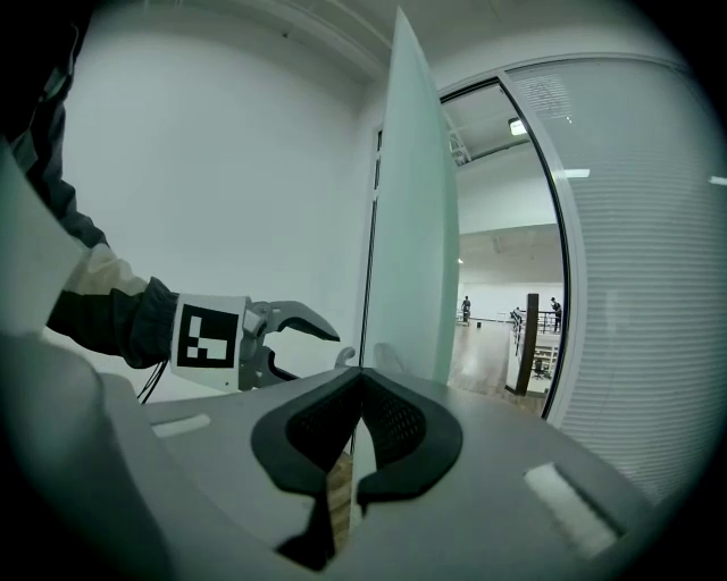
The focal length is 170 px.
From the viewpoint, the spot at pixel <341, 202> is farther than the spot at pixel <239, 342> by approximately 88.9 cm.
The spot at pixel <468, 184> appears at a camera distance of 213.9 cm.
Between the spot at pixel <300, 232> and the spot at pixel <225, 359>, the distance is 85.8 cm.
